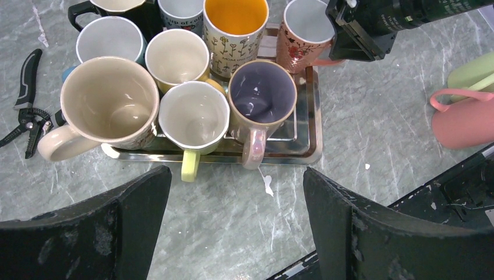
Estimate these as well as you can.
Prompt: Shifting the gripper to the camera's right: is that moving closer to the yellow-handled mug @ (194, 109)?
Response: no

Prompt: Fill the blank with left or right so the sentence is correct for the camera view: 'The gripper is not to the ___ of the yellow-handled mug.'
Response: left

